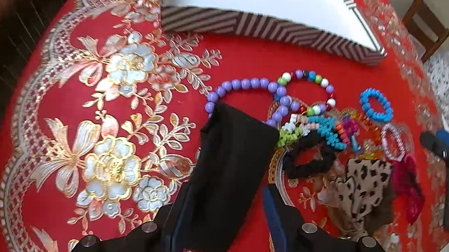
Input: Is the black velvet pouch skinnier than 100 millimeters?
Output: yes
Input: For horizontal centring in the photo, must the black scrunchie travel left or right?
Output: left
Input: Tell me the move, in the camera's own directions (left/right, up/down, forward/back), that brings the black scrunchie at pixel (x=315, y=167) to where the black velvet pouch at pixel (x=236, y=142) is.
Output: left: 71 millimeters; up: 22 millimeters; back: 31 millimeters
